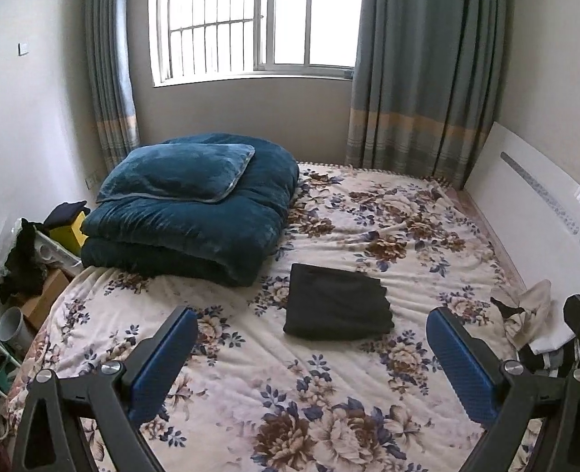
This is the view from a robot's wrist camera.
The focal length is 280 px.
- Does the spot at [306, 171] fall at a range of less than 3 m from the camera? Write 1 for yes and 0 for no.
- 1
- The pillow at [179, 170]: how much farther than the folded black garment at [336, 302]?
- 0.191 m.
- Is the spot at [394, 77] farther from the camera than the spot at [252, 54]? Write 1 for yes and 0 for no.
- 0
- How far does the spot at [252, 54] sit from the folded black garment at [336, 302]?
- 1.708 m.
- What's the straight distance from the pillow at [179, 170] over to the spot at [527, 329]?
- 1.397 m.
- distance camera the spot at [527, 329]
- 0.613 m.
